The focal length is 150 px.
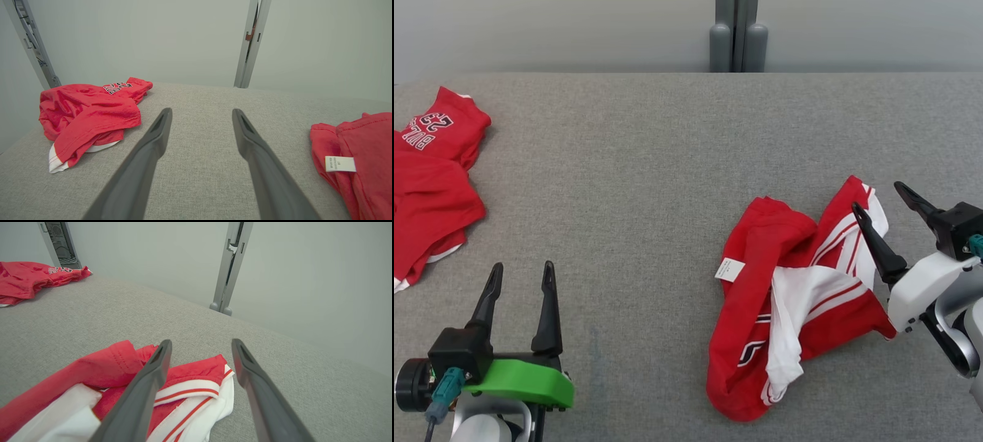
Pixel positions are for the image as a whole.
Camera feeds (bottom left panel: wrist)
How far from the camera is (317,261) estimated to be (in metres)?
0.465

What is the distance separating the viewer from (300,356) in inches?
12.25

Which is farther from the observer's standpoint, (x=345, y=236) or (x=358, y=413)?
(x=345, y=236)

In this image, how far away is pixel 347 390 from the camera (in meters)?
0.257

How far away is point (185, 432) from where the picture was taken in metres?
0.158

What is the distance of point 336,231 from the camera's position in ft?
1.343

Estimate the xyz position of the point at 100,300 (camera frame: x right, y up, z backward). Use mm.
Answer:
(-232, 74, -360)

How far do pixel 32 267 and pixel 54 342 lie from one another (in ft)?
1.226

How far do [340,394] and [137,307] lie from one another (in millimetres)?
433

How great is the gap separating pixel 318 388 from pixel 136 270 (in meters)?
0.885

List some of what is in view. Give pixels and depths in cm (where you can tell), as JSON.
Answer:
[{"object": "garment", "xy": [196, 378], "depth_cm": 17.9}, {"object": "red strip", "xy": [28, 276]}]

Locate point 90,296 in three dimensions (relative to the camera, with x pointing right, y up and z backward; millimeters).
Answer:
(-262, 85, -368)

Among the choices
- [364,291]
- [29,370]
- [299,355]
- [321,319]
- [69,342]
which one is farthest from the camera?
[321,319]

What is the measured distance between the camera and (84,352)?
0.783 feet

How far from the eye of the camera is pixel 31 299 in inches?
13.26

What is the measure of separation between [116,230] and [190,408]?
90.1 centimetres

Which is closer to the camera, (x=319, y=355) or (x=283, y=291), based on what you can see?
(x=319, y=355)

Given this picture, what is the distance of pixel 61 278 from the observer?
402 mm
